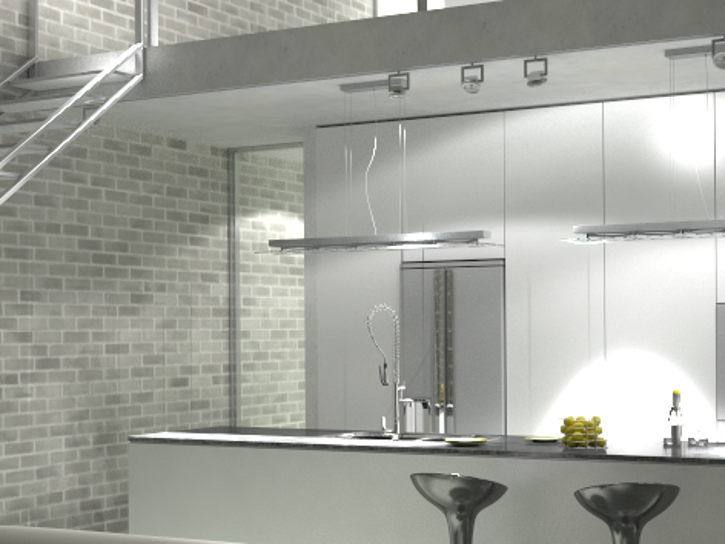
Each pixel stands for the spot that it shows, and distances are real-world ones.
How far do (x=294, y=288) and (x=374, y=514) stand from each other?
3.56 m

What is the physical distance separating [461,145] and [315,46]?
1559 mm

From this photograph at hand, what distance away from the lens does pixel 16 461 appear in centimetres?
859

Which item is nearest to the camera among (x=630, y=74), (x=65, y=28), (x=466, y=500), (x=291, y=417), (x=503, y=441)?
(x=466, y=500)

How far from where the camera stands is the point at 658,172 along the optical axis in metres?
8.27

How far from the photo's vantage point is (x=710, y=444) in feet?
22.5

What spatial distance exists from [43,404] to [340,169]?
2523 mm

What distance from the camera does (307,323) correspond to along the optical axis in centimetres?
949

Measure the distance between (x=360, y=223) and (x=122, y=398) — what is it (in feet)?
6.74

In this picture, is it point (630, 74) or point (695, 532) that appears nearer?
point (695, 532)

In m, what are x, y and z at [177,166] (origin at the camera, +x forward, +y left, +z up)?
(10.11, 1.36, 0.77)

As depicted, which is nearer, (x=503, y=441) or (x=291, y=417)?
(x=503, y=441)

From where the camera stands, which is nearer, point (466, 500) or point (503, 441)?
point (466, 500)

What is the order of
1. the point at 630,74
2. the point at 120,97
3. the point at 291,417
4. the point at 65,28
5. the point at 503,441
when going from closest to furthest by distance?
the point at 503,441
the point at 630,74
the point at 120,97
the point at 65,28
the point at 291,417

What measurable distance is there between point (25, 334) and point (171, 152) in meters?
2.00

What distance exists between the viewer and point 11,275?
861 centimetres

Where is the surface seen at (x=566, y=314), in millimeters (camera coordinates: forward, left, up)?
(8533, -1282, -267)

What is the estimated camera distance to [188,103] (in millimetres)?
8596

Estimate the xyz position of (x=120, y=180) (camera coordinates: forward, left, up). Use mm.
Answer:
(9545, 1676, 630)

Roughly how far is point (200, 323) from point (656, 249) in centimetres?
367

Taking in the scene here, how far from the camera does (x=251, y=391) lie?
34.4 feet

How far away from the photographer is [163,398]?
32.4 feet

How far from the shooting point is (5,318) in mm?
8548
